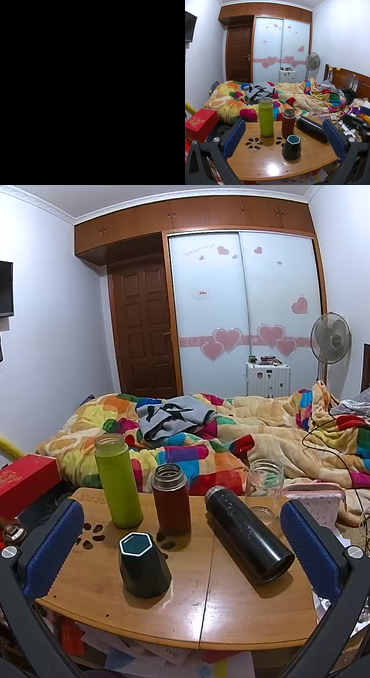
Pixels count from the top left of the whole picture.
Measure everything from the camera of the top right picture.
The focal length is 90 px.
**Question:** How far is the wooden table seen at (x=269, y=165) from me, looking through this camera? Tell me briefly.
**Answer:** Close to 25.8 cm.

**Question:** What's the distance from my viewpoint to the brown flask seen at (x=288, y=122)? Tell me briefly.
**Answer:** About 38.5 cm.

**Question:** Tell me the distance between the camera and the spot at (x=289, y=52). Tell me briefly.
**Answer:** Somewhere near 222.8 cm.

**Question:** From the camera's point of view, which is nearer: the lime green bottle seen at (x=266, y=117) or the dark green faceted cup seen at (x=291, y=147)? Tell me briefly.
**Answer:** The dark green faceted cup is nearer.

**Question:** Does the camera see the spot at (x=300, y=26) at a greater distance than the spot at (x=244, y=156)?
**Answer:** Yes.

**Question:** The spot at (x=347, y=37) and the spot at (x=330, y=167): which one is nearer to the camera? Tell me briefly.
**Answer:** The spot at (x=330, y=167) is closest.

